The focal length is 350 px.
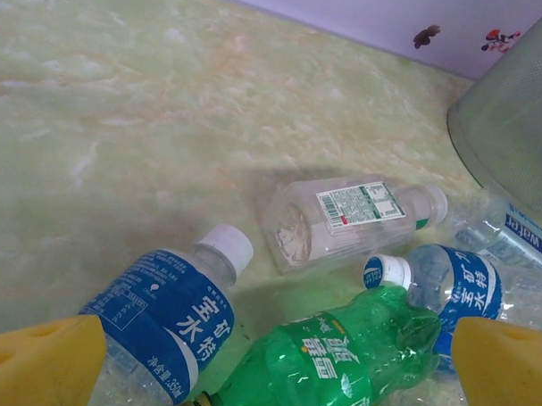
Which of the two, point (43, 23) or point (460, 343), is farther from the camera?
point (43, 23)

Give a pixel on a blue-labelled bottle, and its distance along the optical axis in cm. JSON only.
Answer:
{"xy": [162, 320], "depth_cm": 15.0}

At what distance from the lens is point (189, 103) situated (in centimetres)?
30.2

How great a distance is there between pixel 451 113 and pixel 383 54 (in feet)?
0.412

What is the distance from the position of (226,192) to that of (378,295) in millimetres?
133

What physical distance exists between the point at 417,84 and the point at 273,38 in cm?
22.4

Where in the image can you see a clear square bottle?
(340,217)

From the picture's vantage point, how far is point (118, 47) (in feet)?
0.991

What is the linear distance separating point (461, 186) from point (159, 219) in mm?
345

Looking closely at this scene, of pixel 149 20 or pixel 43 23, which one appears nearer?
pixel 43 23

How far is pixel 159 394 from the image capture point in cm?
14.6

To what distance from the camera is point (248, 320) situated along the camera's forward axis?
0.229 meters

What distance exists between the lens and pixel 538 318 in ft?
0.856

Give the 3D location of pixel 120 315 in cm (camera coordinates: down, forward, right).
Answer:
(4.7, 14.6, -6.3)

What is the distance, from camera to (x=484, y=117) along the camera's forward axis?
1.357 feet

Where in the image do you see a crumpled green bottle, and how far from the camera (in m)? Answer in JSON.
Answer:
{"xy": [336, 359], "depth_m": 0.175}

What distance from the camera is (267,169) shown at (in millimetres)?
301

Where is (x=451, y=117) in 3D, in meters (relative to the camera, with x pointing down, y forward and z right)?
(-0.115, 0.466, 0.242)

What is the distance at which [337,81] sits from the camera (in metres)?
0.414

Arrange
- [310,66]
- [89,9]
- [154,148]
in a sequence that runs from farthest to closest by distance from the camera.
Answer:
[310,66] → [89,9] → [154,148]
